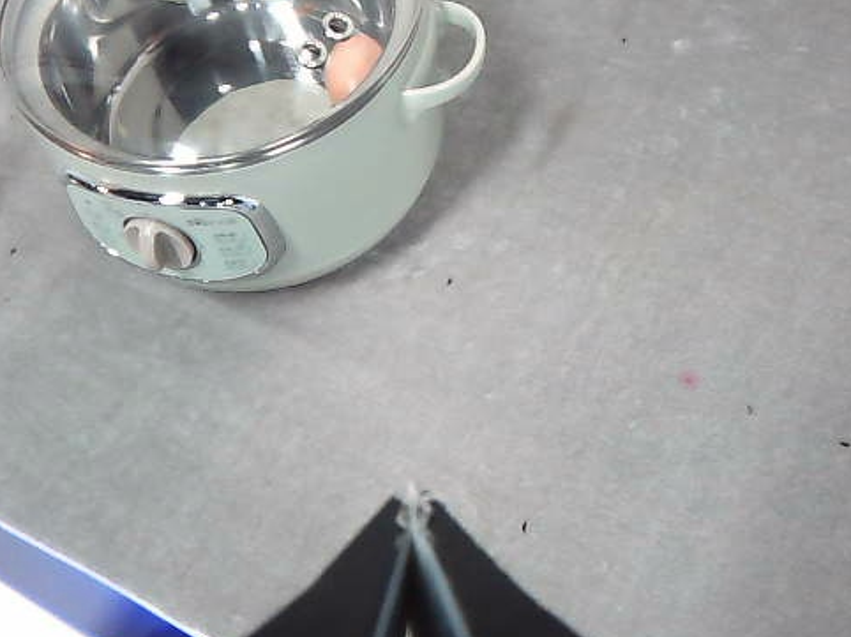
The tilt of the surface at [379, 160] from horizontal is 89°.
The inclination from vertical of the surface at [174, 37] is 17°.
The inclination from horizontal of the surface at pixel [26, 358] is 0°.
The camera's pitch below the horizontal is 62°.
